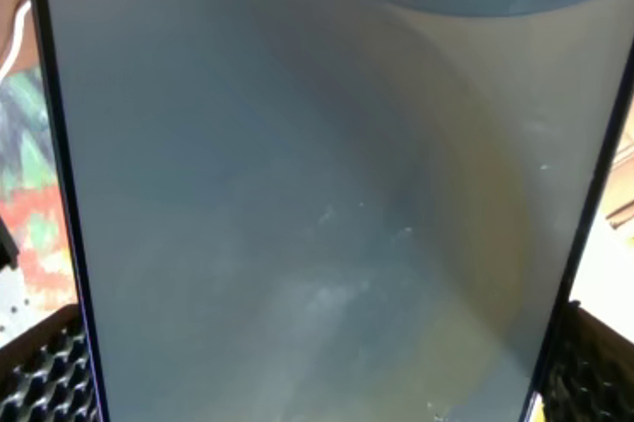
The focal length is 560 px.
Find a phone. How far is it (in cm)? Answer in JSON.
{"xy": [347, 4], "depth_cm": 6.6}
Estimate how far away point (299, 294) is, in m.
0.082
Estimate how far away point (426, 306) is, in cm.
8.2
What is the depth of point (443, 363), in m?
0.086
